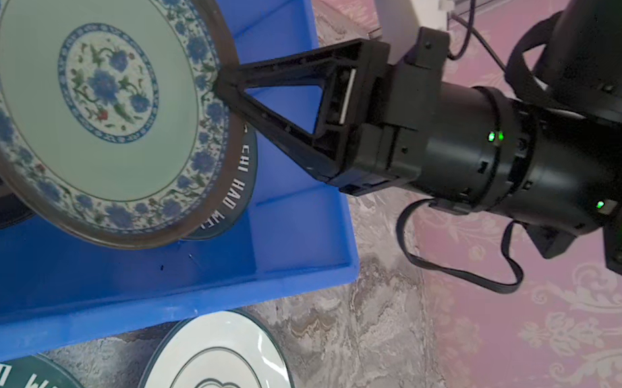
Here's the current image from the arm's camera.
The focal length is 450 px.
From the camera, how far is the point at (25, 174)? A rough figure will do.
Around 6 inches.
In this picture, how far from the camera is the point at (587, 11)? A rough figure will do.
Around 9 inches.
Is distance camera to the point at (124, 85) smaller than 3.5 inches? Yes or no?
No.
Which one is less deep in the scene, the point at (351, 126) or the point at (75, 42)?
The point at (75, 42).
Find the distance between the point at (393, 314) and the camera. A rough figure will do.
Around 25 inches.
What distance separates the point at (393, 333) from the point at (25, 174)? A rough figure will do.
Around 22 inches.
Report the depth value at the point at (393, 333). A rough figure will do.
Around 25 inches.
How far from the point at (587, 11) is the point at (124, 85)? A rough figure will do.
Around 8 inches.
